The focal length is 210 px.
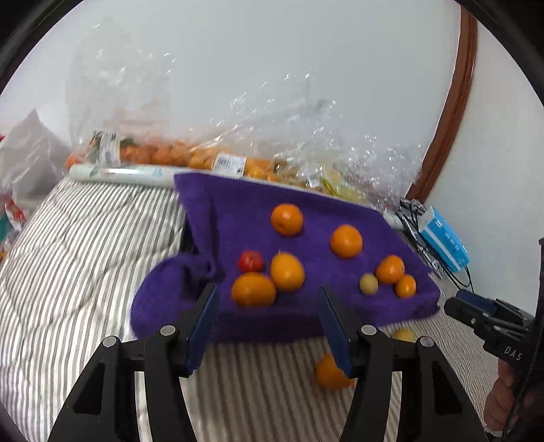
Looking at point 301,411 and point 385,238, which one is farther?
point 385,238

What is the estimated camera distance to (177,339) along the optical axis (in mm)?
70

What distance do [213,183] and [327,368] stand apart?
0.250 m

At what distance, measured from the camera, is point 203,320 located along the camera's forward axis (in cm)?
8.6

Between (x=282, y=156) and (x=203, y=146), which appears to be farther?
(x=282, y=156)

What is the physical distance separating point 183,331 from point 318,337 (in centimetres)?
13.8

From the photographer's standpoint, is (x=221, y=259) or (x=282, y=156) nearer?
(x=221, y=259)

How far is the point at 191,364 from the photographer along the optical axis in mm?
64

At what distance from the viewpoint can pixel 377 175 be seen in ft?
1.249

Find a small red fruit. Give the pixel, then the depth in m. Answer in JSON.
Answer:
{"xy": [250, 261], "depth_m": 0.196}

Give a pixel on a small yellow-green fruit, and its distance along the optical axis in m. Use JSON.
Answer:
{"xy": [369, 283], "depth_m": 0.219}

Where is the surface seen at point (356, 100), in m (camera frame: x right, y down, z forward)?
(0.211, -0.324, 0.389)

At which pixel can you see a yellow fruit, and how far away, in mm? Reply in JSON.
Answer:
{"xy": [403, 335], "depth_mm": 173}

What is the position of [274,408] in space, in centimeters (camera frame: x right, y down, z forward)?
(0.5, 12.7, 11.4)

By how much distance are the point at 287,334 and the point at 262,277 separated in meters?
0.052

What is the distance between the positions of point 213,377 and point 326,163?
0.384 meters

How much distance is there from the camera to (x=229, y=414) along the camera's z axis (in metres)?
0.104

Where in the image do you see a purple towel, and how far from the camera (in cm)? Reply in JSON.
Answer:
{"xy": [238, 211], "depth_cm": 28.0}

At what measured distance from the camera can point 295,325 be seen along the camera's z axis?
0.148m

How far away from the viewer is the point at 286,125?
362 mm

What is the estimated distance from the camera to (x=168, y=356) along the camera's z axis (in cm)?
6.0
